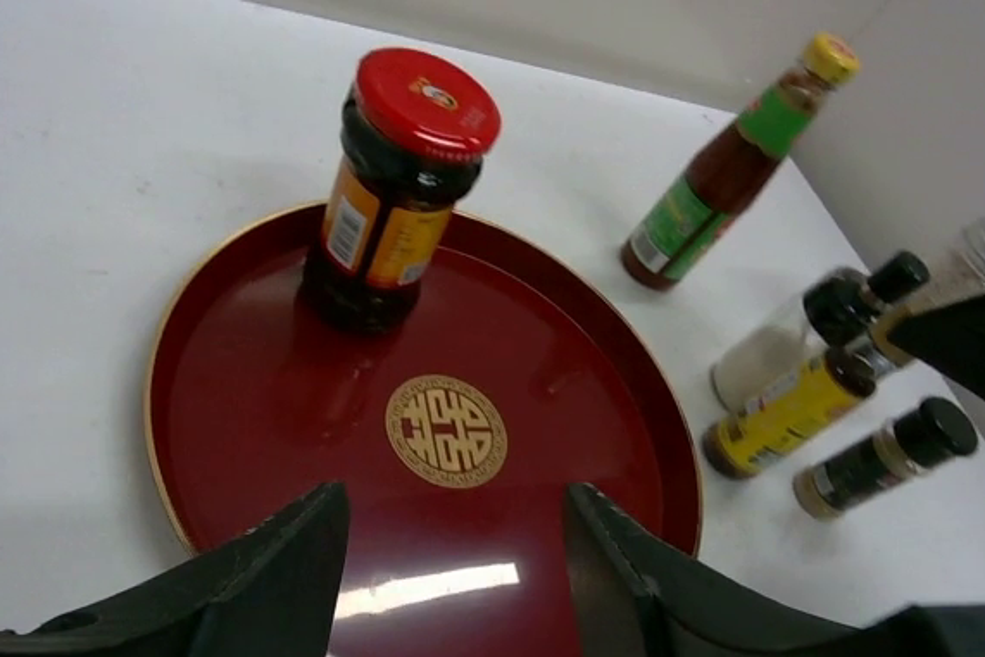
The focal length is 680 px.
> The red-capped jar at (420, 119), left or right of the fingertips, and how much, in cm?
left by 1.7 centimetres
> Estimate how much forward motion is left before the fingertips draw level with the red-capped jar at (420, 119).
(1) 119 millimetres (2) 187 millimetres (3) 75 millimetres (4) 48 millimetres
(2)
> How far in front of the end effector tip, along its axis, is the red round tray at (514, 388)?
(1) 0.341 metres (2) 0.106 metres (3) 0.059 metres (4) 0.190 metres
(4)
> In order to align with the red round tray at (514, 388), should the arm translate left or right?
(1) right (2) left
(1)
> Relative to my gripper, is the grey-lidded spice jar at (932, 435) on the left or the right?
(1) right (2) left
(1)
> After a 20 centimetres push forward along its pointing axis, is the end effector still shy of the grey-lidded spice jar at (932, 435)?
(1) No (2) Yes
(1)
